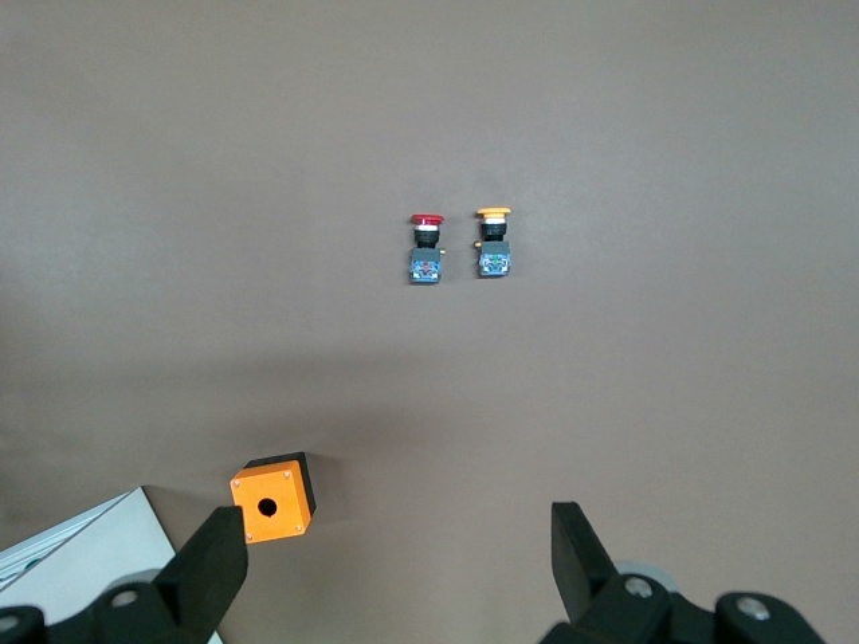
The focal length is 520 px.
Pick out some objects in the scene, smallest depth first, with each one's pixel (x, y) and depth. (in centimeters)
orange black box: [275, 497]; 58.3 cm
small blue toy figure: [494, 259]; 58.7 cm
small blue toy figure: [426, 259]; 59.1 cm

